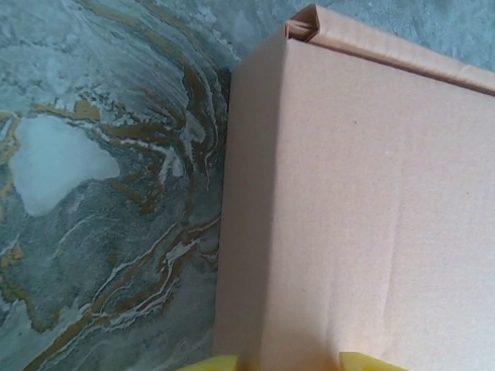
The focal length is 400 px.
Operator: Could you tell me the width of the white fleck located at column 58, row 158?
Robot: 1.7 centimetres.
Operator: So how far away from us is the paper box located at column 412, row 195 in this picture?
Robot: 9.8 centimetres.
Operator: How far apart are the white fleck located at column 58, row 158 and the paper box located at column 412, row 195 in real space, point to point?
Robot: 8.0 centimetres.
